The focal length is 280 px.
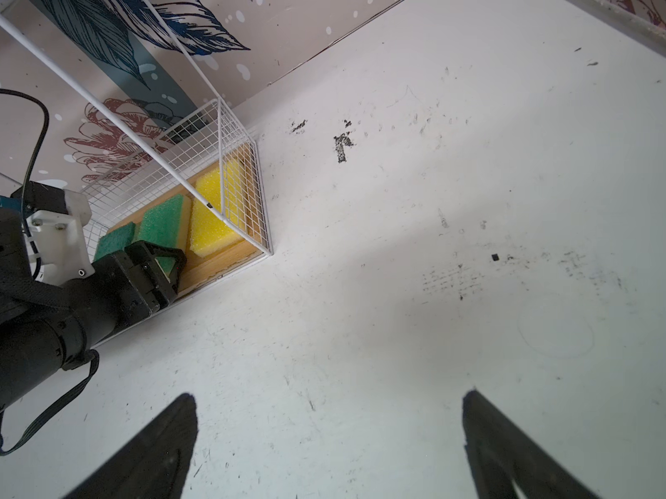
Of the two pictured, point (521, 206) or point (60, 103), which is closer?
point (521, 206)

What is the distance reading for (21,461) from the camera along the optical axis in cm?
33.9

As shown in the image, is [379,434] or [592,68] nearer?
[379,434]

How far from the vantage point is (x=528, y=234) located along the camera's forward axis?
228mm

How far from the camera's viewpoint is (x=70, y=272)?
0.837 feet

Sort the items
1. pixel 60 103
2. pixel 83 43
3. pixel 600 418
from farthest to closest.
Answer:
pixel 60 103 → pixel 83 43 → pixel 600 418

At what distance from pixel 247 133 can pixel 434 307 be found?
360 mm

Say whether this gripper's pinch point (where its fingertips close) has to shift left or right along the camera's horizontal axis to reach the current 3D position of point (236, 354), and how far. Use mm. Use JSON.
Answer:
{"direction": "left", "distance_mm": 96}

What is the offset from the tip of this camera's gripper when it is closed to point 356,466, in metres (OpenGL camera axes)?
(0.020, -0.100, -0.112)

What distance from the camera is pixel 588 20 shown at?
0.290 meters

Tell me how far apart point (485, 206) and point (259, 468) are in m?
0.285

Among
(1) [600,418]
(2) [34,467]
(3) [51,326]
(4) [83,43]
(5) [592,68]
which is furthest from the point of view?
(4) [83,43]

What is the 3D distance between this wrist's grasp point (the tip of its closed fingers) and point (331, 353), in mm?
159

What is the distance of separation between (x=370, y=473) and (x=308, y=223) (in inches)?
8.74

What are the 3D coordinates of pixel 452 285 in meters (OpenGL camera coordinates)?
(0.099, -0.028, -0.235)

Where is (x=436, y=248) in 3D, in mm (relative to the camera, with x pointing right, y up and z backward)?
(92, 1, -252)

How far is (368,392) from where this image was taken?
0.738 ft

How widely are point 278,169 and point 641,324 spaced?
1.210ft

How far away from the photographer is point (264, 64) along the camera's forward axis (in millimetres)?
499

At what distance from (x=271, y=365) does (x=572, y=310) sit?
24.3 centimetres

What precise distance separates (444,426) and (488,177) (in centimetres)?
20.0

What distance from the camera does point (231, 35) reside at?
1.511 ft

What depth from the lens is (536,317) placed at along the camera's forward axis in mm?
203

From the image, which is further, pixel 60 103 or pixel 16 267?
pixel 60 103

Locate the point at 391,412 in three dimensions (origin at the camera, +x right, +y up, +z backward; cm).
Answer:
(4.4, -11.5, -21.3)

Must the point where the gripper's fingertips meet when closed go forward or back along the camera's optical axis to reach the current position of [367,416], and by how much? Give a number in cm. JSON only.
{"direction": "forward", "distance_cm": 12.3}

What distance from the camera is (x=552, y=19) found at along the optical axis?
30.8 centimetres
